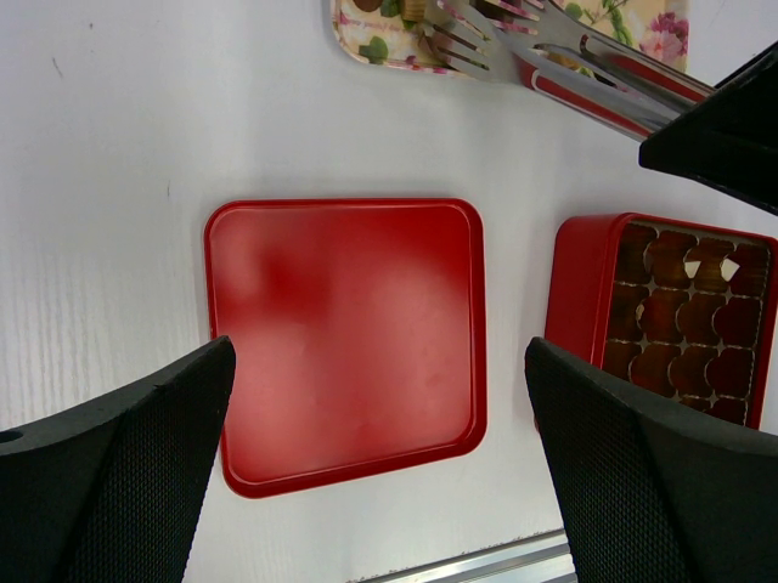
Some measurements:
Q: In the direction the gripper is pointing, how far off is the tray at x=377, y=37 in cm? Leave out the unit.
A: 24.2
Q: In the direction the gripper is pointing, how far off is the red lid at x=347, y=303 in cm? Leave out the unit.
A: 11.7
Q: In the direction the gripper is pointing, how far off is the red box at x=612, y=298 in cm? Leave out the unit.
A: 12.8
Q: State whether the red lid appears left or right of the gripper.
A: left
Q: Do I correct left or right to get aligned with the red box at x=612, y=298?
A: right
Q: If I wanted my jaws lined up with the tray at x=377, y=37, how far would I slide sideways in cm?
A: left: 0.3
